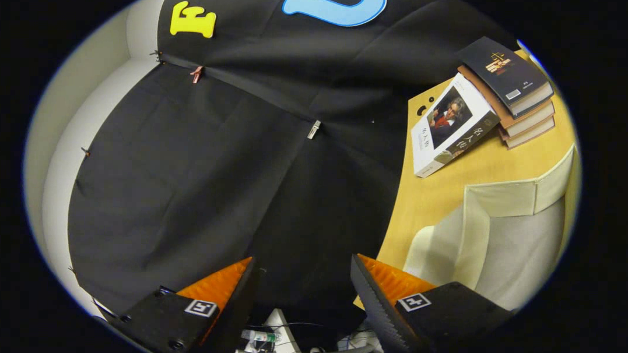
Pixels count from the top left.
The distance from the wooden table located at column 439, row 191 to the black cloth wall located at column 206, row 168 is 79.4 cm.
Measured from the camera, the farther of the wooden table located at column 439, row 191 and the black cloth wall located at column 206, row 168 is the black cloth wall.
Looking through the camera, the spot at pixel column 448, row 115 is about 33.7 cm away.
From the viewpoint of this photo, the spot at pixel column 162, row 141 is 63.0 cm away.
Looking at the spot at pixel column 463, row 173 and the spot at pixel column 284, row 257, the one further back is the spot at pixel column 284, row 257.
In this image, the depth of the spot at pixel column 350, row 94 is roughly 71.9 cm.
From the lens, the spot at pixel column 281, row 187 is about 78.0 cm away.
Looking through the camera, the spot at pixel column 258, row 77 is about 74.9 cm away.
